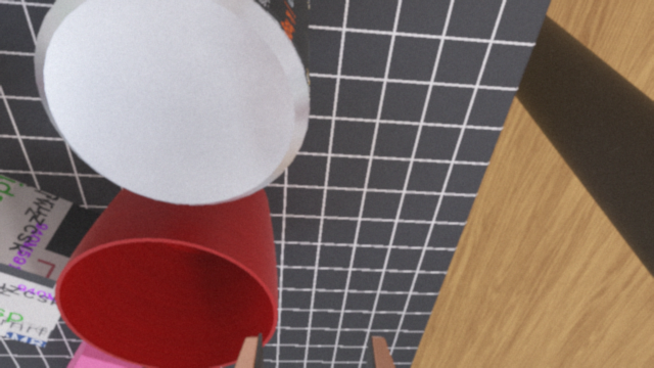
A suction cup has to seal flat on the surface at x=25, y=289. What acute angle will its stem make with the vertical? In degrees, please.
roughly 0 degrees
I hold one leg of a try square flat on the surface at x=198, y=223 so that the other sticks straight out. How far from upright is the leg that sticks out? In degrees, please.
roughly 86 degrees
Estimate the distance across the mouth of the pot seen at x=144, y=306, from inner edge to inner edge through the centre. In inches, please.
roughly 4.0 inches
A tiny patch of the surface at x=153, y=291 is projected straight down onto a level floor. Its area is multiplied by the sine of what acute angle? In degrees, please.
roughly 8 degrees
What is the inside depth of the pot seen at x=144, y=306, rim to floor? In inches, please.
roughly 3.1 inches
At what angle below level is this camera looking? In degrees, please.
roughly 52 degrees
